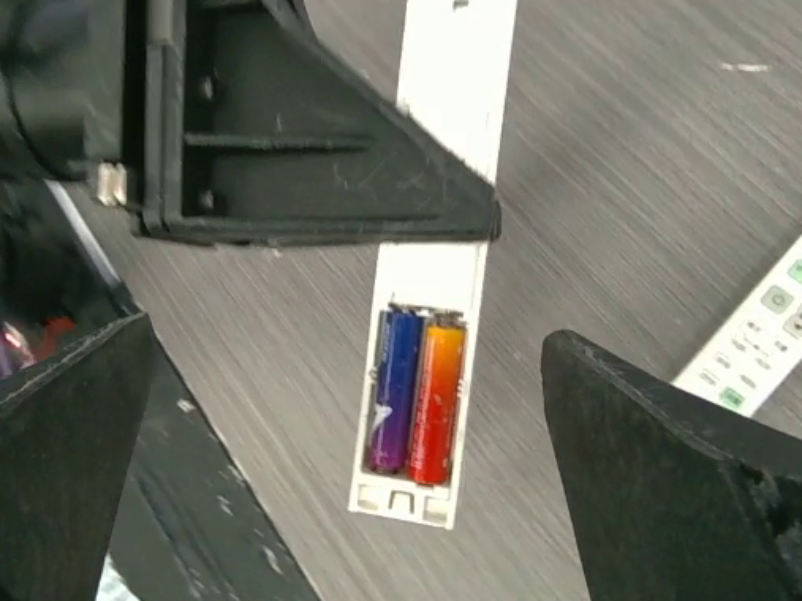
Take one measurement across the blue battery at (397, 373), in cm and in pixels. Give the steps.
Actual size ≈ 4.4 cm
Edges: (386, 471), (404, 311)
Apparent size = √((404 - 386)² + (471 - 311)²) = 161 px
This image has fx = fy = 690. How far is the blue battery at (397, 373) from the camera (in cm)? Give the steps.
Depth = focal length · actual size / apparent size = 690 · 4.4 / 161 = 18.9 cm
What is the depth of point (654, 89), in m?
0.387
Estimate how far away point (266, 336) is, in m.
0.430
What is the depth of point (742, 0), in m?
0.382
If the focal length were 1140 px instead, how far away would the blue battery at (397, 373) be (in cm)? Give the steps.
Depth = focal length · actual size / apparent size = 1140 · 4.4 / 161 = 31.2 cm
